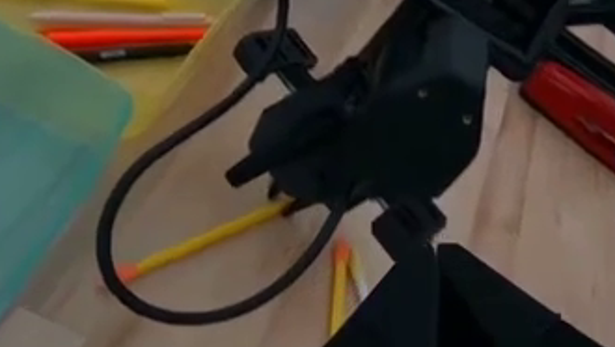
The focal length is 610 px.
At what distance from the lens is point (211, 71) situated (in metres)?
0.507

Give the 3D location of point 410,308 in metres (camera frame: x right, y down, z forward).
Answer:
(0.014, 0.017, 0.077)

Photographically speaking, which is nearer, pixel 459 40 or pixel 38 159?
pixel 459 40

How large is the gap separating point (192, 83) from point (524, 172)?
1.123 feet

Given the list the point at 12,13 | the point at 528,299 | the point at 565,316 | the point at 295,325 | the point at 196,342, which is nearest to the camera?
the point at 528,299

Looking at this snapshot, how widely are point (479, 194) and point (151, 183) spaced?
0.987ft

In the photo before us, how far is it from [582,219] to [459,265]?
582 millimetres

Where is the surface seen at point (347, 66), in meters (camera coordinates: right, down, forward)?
(0.024, -0.062, 0.349)

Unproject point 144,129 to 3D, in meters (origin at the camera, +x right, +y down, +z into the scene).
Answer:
(-0.116, -0.032, 0.455)

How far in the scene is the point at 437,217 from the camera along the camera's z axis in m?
0.392

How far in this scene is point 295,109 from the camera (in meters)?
0.341

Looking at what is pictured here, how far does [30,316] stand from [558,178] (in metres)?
0.508

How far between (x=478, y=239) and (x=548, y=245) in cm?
9.0

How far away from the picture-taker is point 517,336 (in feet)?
0.220

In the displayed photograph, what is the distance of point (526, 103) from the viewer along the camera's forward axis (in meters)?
0.673

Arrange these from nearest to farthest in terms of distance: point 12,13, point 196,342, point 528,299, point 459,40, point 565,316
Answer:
point 528,299
point 459,40
point 196,342
point 12,13
point 565,316

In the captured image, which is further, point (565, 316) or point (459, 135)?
point (565, 316)

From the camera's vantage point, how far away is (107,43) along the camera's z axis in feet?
1.552

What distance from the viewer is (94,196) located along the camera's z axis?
0.412m

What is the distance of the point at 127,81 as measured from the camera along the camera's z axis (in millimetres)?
469

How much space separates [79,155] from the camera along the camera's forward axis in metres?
0.422

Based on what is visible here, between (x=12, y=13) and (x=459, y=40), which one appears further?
(x=12, y=13)

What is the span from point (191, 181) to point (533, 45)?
25.8cm
